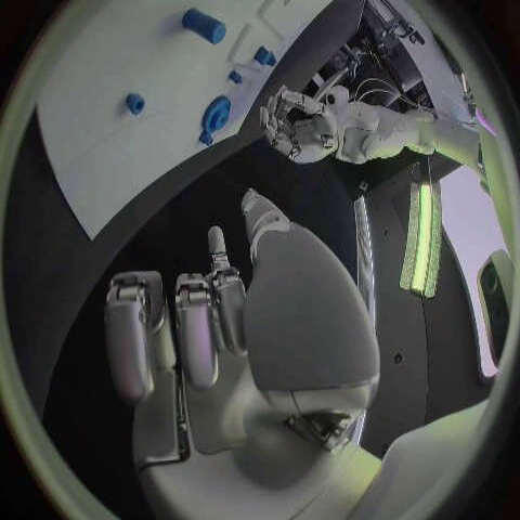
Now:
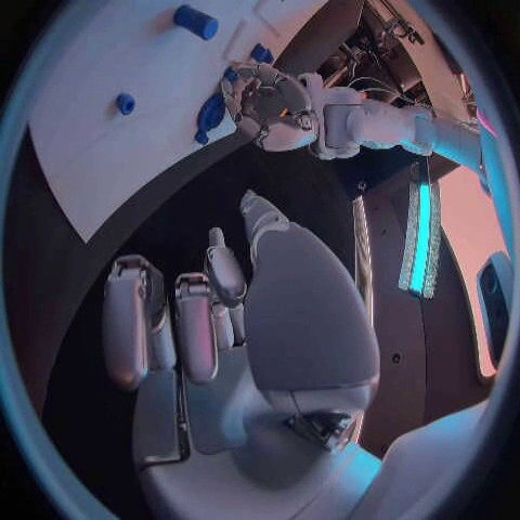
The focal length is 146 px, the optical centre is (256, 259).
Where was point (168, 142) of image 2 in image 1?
[174, 142]
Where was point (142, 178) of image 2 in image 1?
[148, 177]
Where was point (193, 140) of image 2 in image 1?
[198, 141]
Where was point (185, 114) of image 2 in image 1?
[191, 115]
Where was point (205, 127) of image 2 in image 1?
[210, 128]
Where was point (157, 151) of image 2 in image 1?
[164, 151]
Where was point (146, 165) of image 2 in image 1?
[153, 164]
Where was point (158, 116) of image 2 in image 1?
[166, 117]
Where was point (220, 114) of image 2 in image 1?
[224, 115]
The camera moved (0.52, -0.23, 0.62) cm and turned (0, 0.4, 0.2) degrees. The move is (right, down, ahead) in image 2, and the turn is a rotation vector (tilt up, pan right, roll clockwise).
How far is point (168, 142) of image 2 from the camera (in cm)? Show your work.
Match in image 1: (174, 142)
Lens distortion: too large to triangulate
Depth by eye ≈ 17.0 cm
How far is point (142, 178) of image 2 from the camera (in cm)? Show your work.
Match in image 1: (148, 177)
Lens distortion: too large to triangulate
Depth by eye ≈ 16.9 cm
